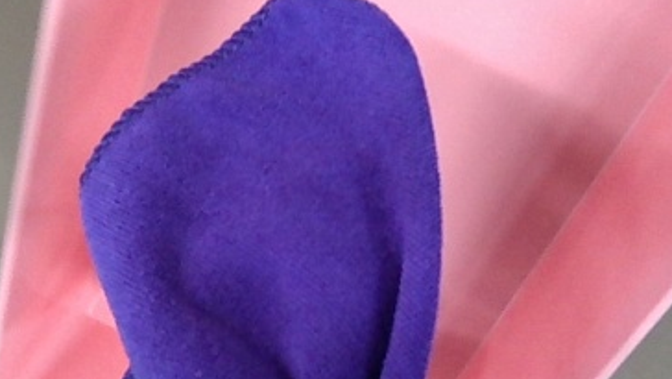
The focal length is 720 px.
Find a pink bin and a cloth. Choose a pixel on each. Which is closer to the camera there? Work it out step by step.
Pink bin: at (634, 50), depth ~ 30.5 cm
Cloth: at (261, 198), depth ~ 15.0 cm
Comparison: 15.0 < 30.5
Answer: cloth
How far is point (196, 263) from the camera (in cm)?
15.0
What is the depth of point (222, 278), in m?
0.150
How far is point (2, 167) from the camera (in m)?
0.388
